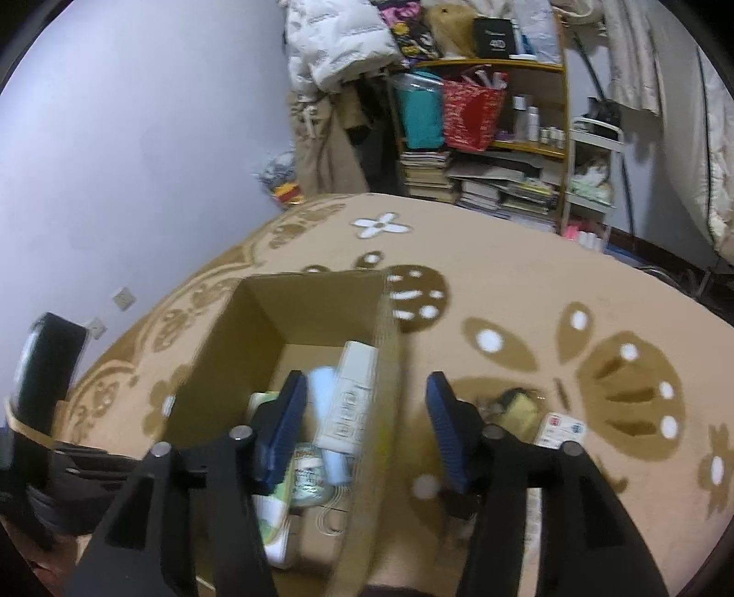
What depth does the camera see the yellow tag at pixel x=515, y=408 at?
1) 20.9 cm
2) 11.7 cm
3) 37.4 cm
1
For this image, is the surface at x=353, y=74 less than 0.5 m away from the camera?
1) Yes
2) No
2
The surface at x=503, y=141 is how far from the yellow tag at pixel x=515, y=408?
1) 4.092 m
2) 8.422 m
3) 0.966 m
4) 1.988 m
3
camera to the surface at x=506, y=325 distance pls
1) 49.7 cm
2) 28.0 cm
2
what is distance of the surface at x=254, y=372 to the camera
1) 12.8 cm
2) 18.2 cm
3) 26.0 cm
3
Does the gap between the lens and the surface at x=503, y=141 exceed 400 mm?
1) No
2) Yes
2
